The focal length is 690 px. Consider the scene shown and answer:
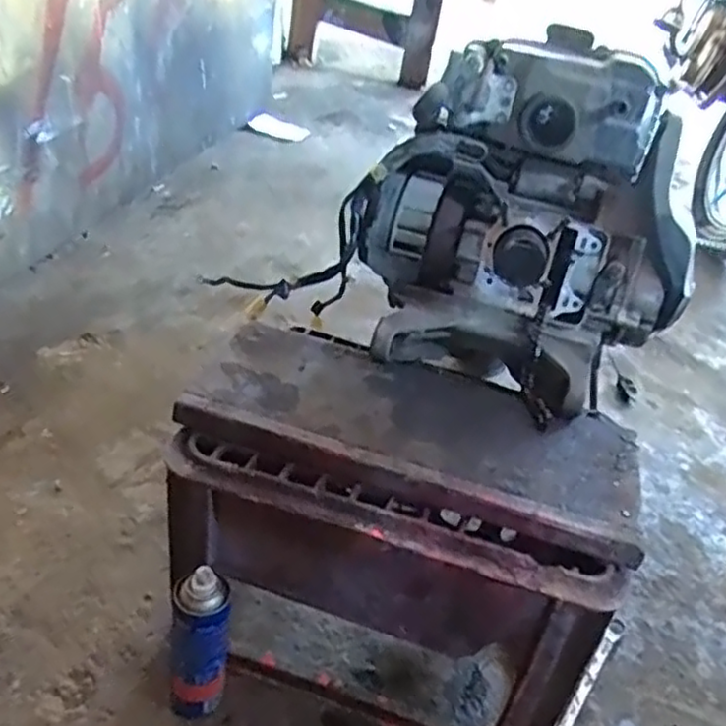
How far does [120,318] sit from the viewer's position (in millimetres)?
1230

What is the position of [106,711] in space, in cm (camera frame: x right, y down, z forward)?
(-25.3, 34.4, 68.3)

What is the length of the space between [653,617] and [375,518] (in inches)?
19.82

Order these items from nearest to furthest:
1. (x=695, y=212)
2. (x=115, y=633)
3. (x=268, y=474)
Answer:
(x=268, y=474), (x=115, y=633), (x=695, y=212)

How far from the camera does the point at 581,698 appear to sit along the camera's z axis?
30.04 inches

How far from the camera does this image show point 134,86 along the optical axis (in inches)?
53.25

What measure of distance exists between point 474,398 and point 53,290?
863 mm

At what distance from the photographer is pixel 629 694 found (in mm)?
791

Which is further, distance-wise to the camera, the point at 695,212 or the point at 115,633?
the point at 695,212

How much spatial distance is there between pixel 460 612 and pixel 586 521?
5.35 inches

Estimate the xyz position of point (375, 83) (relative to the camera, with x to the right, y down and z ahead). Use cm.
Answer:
(4.2, -95.2, 236.0)

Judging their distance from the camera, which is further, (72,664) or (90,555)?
(90,555)

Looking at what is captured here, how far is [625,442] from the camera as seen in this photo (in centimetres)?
67.9

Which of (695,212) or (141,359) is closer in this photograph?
(141,359)

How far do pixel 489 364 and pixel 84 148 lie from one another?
0.820 meters

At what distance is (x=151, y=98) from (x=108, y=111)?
5.48 inches

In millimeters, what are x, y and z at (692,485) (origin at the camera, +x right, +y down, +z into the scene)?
(509, 189, 1072)

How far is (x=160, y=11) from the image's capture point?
4.393 feet

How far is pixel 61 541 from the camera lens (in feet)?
2.770

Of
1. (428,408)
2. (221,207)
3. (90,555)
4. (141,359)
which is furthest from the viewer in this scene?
(221,207)

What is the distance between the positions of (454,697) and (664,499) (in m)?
0.485

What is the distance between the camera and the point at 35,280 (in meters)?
1.224

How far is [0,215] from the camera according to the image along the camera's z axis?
3.762ft
